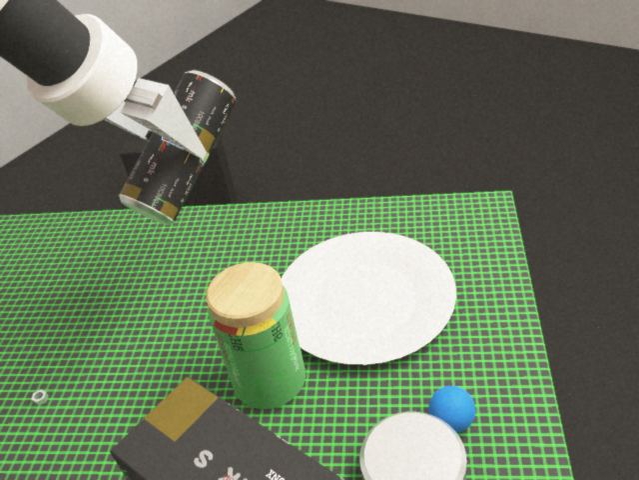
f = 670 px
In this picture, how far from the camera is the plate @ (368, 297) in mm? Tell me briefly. Roughly 712 millimetres from the viewpoint.
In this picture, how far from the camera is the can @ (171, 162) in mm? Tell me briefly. Roughly 579 millimetres from the viewpoint.
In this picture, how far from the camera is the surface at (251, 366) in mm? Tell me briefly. Roughly 580 millimetres from the viewpoint.
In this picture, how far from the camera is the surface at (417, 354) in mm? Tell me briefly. Roughly 653 millimetres from the viewpoint.
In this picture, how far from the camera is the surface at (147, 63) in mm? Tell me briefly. Roughly 3265 millimetres from the viewpoint.
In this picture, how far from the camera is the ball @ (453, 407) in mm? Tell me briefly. Roughly 561 millimetres from the viewpoint.
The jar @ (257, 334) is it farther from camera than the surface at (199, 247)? No
